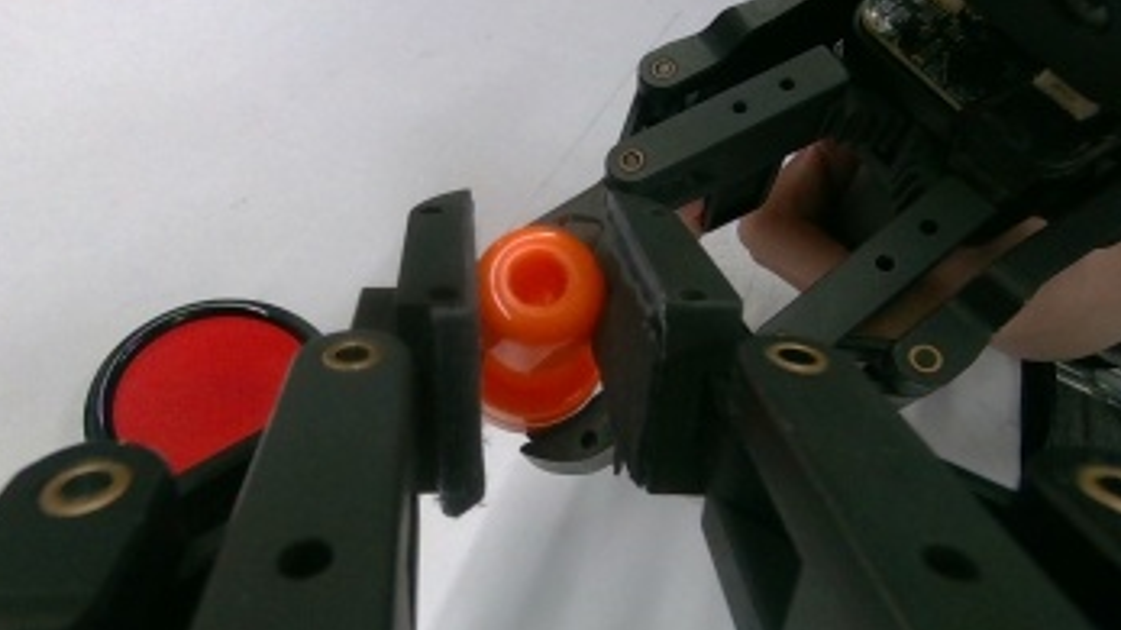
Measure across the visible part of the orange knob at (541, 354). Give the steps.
Physical span ~ 3.0 cm
Edges: (541, 227), (541, 424)
Apparent span = 424 - 227 = 197 px
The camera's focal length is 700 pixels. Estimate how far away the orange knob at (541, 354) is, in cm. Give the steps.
Depth = focal length * physical span / apparent span = 700 * 3.0 / 197 = 10.7 cm
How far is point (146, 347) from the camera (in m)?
0.200
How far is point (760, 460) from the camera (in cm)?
6.8
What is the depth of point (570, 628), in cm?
18.6
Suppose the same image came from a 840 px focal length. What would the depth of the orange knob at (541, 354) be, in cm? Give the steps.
Depth = focal length * physical span / apparent span = 840 * 3.0 / 197 = 12.8 cm
